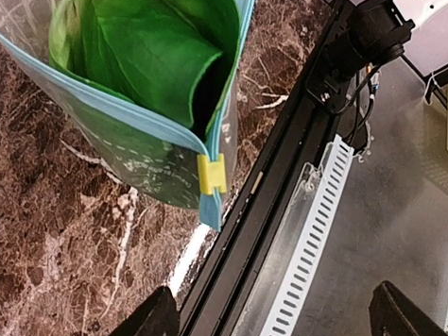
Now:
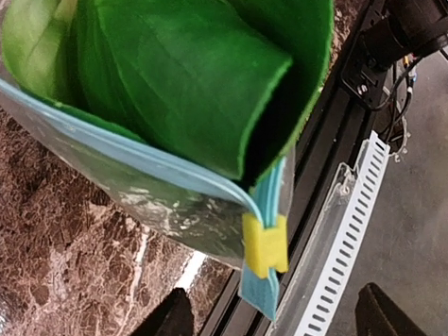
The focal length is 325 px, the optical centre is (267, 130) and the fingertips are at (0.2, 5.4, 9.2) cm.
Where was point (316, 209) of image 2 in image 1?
[283, 204]
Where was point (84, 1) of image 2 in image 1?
[88, 19]
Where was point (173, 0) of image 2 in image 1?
[153, 21]
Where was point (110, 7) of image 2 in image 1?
[110, 25]
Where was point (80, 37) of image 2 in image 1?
[86, 44]
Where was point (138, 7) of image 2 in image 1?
[131, 25]
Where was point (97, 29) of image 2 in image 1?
[101, 40]
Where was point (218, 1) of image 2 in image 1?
[183, 20]
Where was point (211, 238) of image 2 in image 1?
[180, 188]
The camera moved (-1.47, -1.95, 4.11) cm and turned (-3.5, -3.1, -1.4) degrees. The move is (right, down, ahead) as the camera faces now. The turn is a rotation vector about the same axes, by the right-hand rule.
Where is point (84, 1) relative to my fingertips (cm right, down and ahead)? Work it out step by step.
Same point in image 1: (88, 19)
Lens distortion: too large to triangulate
Depth by eye: about 8.0 cm
Right of the camera: about -5.4 cm
Down from the camera: about -3.8 cm
Offset = (right, down, depth) - fingertips = (-5.4, -3.8, 8.0) - (0.2, 5.4, 9.2) = (-5.6, -9.2, -1.2) cm
Between the fingers? no
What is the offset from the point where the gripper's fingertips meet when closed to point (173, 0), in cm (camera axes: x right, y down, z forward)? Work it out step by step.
Same point in image 1: (153, 21)
Lens distortion: too large to triangulate
Depth by eye: about 7.3 cm
Right of the camera: about -2.3 cm
Down from the camera: about -3.2 cm
Offset = (right, down, depth) - fingertips = (-2.3, -3.2, 7.3) - (0.2, 5.4, 9.2) = (-2.5, -8.6, -1.9) cm
Between the fingers? no
